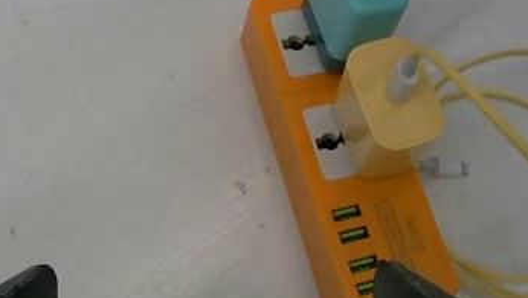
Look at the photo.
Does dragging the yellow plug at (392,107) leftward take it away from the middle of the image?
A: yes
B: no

B

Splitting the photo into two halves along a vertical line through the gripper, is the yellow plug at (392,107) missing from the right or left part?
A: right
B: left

B

